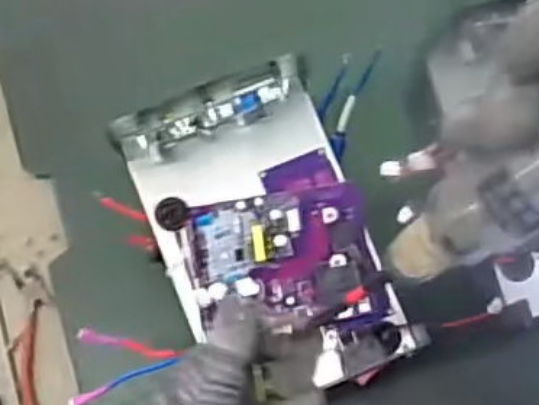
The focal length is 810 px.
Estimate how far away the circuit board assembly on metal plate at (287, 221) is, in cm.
58.9
